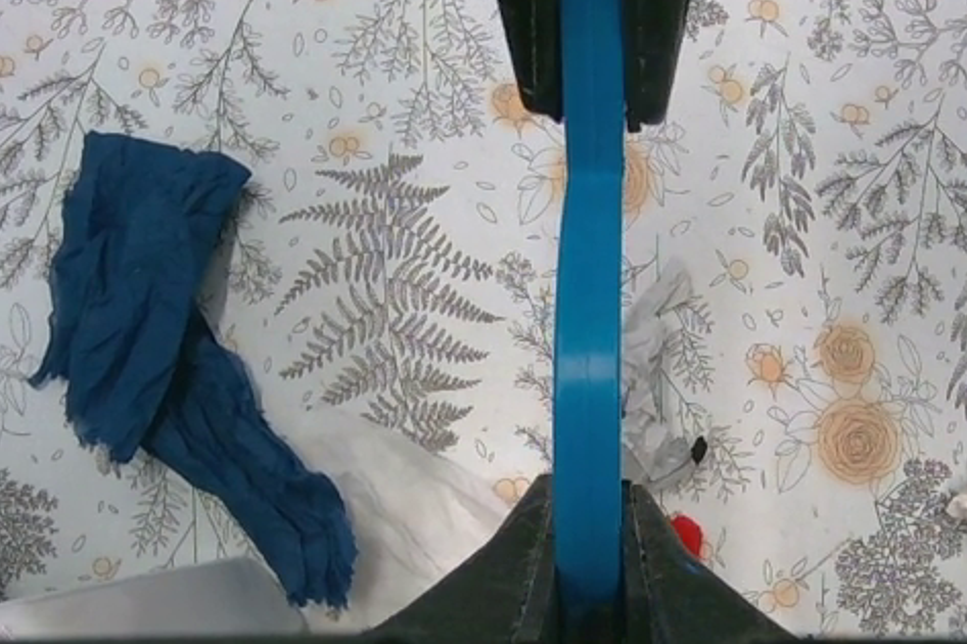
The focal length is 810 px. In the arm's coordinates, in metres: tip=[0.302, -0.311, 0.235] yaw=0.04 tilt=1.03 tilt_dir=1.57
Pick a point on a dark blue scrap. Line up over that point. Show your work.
Dark blue scrap: pixel (168, 375)
Spot straight below the gripper: (593, 498)
Offset right in the picture ≈ -0.166 m
Offset up in the picture ≈ 0.056 m
Picture right, in the arm's axes = (cos(yaw), sin(yaw)) = (cos(0.04), sin(0.04)) = (0.999, 0.040)
Picture up, in the arm's axes = (-sin(yaw), cos(yaw)) = (-0.040, 0.999)
Move = offset right × picture right + offset up × picture up = -0.166 × (0.999, 0.040) + 0.056 × (-0.040, 0.999) = (-0.168, 0.049) m
Target = tip + move = (0.302, -0.311) + (-0.168, 0.049) = (0.134, -0.262) m
Distance to move = √((-0.168)² + 0.049²) = 0.175 m
Lined up before moving (within 0.02 m)? 0.175 ≥ 0.02, so no
